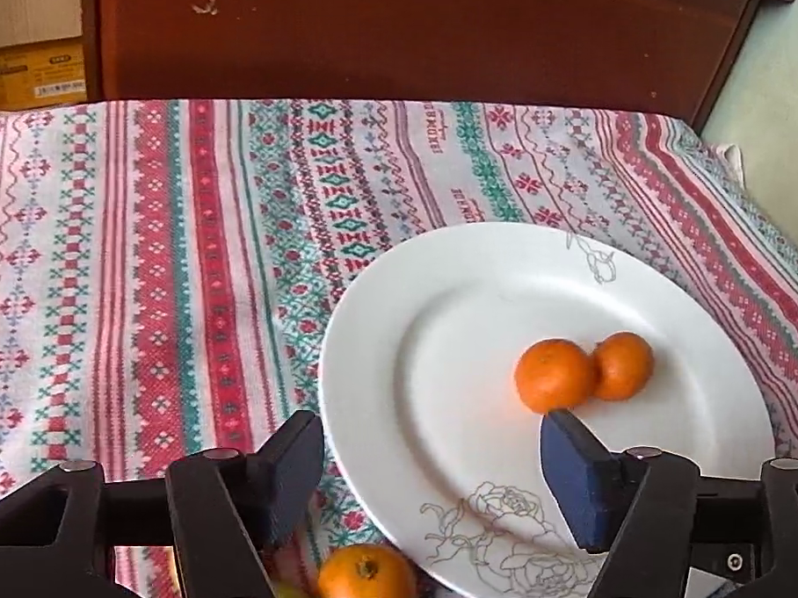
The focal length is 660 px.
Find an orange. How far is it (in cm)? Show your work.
Pixel: (553, 375)
Edge pixels: (514, 382), (594, 367)
Size in the image = √((594 − 514)² + (382 − 367)²) = 81 px
Real size ≈ 3.3 cm
Depth = focal length × real size ÷ size in the image = 660 × 3.3 ÷ 81 = 26.9 cm
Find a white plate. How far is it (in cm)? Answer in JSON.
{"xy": [431, 435], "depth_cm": 24.8}
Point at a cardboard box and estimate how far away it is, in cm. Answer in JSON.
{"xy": [10, 3], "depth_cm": 38.4}
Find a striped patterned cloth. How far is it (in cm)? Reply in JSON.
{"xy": [118, 284], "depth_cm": 26.9}
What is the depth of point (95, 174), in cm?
30.8
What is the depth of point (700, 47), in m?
0.438
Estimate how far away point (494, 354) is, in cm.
28.4
